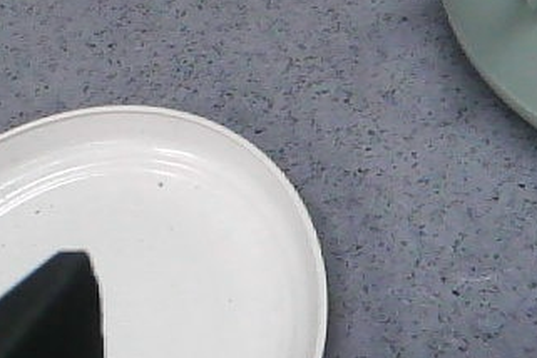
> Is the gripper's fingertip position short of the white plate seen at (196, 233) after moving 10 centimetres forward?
Yes
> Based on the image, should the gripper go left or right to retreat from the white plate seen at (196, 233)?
Right
